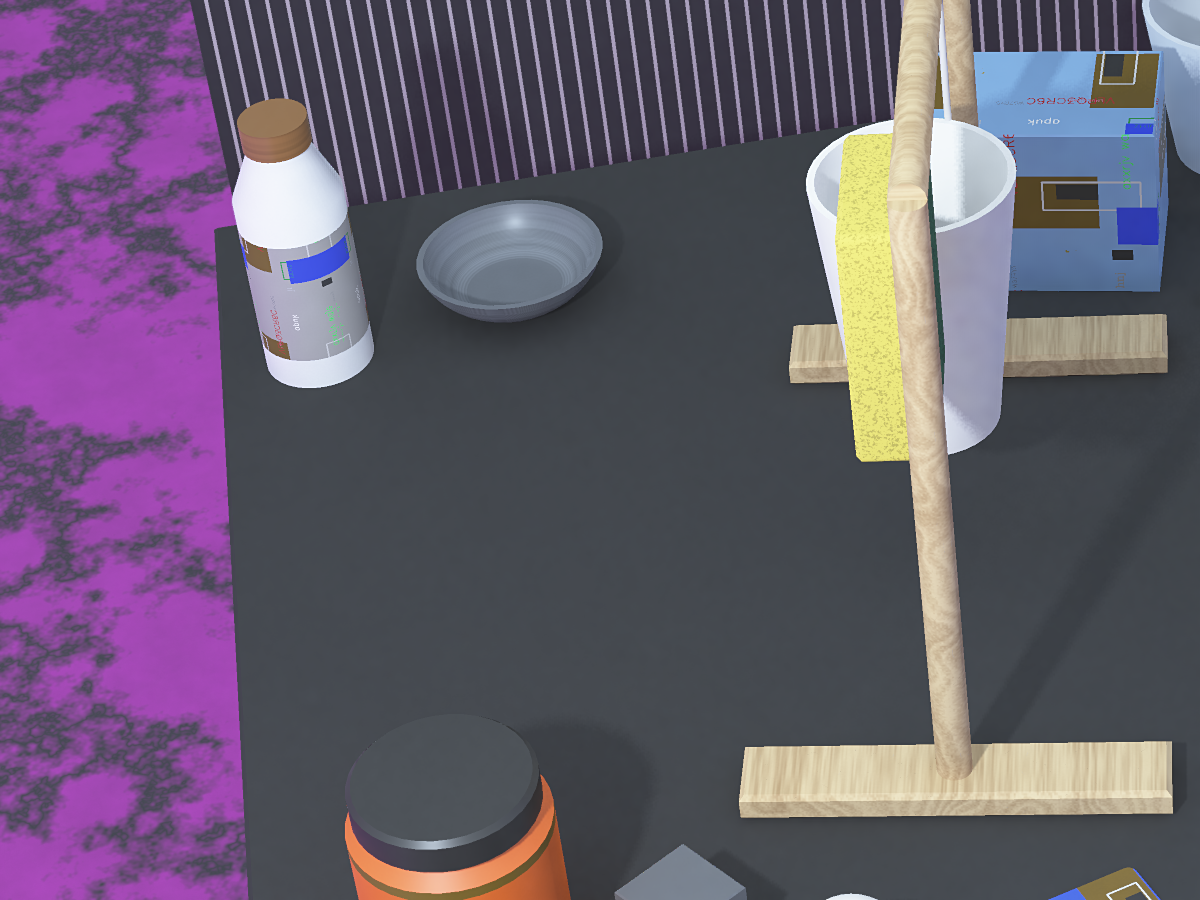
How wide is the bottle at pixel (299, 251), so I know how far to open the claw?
Probably around 0.05 m.

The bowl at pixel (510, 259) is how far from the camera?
The depth is 1.72 m.

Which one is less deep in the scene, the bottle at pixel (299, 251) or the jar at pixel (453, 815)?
The jar, I think.

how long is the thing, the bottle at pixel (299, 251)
Estimated 0.13 m.

